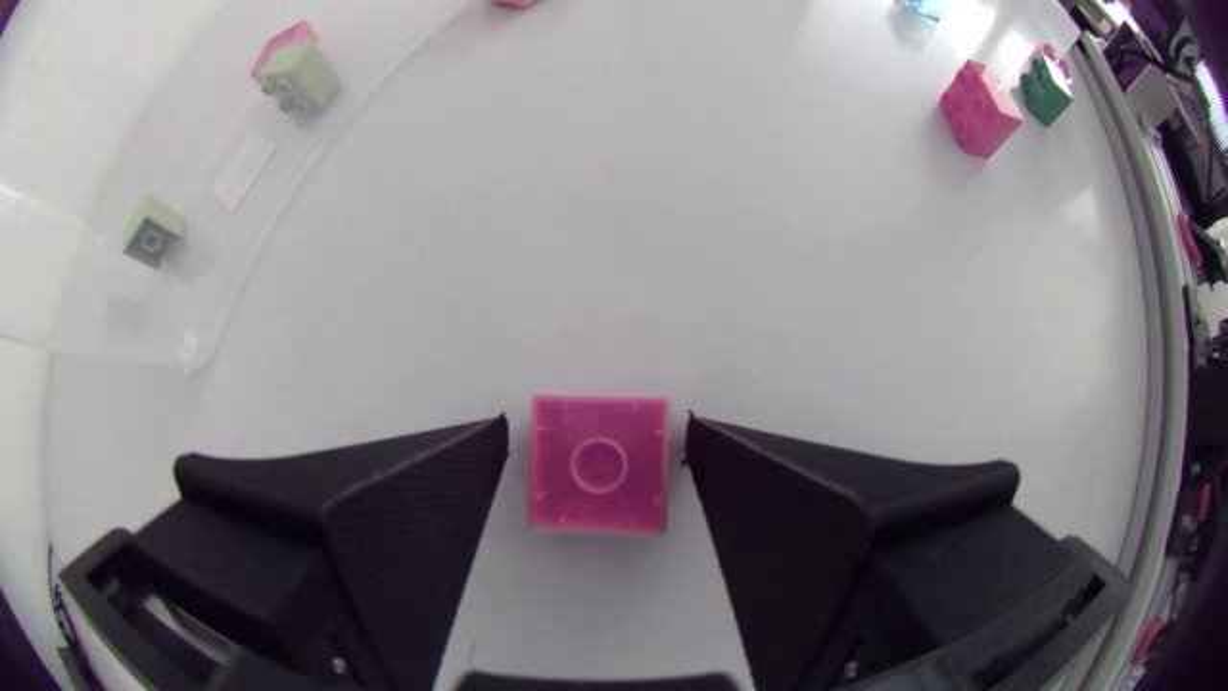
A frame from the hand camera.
[INFO] the red duplo brick seen at (599,463) measured width (inches): 1.3
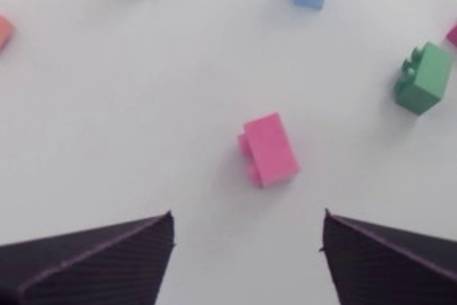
[INFO] the pink brick seen at (269,147) measured width (inches): 0.9
